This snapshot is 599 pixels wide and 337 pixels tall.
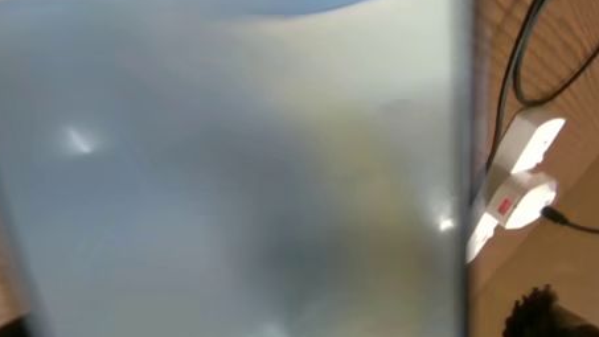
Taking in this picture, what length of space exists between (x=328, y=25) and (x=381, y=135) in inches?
3.90

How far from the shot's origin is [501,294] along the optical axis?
77.3 centimetres

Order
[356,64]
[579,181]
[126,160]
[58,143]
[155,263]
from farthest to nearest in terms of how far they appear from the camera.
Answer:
[579,181], [356,64], [155,263], [126,160], [58,143]

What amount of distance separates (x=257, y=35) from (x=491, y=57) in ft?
0.670

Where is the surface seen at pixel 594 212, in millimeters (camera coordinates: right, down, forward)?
(473, 70, 700)

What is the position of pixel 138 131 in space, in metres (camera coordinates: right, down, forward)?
(-0.068, -0.016, 0.179)

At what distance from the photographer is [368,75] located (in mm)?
247

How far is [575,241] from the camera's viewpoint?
0.712 m

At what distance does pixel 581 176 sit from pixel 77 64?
2.562 ft

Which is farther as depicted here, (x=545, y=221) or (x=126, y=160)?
(x=545, y=221)

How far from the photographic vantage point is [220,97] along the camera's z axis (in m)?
0.194

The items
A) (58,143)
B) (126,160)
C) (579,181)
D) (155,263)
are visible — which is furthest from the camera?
(579,181)

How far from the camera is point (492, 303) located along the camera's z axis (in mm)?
780

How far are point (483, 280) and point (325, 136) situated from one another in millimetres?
629

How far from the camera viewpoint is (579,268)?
70.4cm

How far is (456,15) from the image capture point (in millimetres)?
263

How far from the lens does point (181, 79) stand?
0.178 m

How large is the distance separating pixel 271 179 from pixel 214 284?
6.6 cm

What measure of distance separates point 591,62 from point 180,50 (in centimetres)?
43.7

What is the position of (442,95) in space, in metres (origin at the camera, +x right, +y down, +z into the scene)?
(0.101, -0.052, 0.308)

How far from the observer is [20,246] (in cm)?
18.0

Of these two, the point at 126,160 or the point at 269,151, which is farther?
the point at 269,151

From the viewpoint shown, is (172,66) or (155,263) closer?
(172,66)
